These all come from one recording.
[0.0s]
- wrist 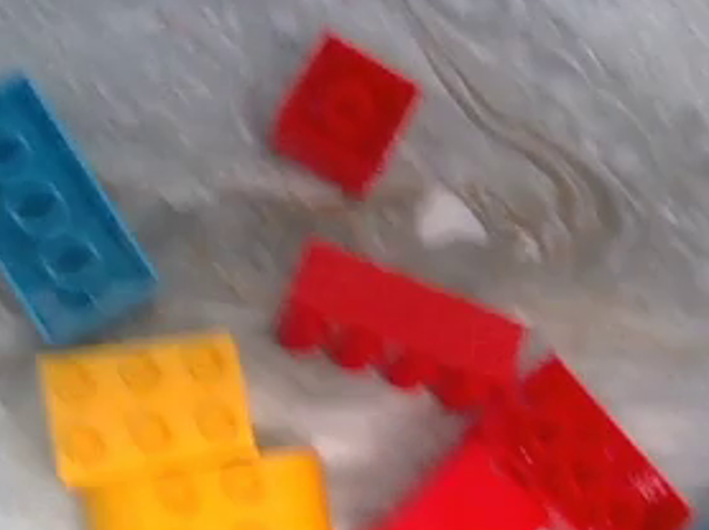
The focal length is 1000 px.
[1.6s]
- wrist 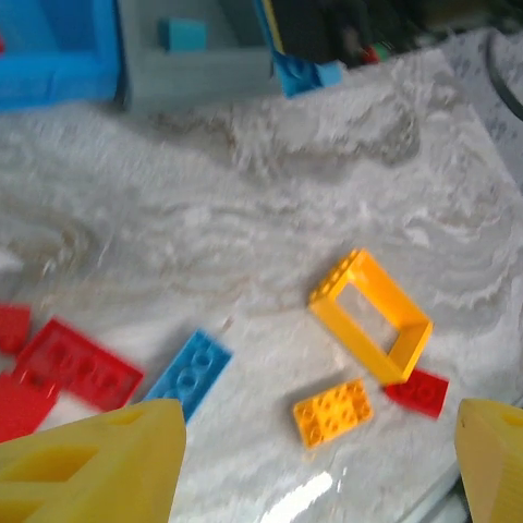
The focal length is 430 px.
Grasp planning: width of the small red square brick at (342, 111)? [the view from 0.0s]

3.1 cm

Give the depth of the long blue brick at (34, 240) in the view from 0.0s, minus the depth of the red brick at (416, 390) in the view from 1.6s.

-11.6 cm

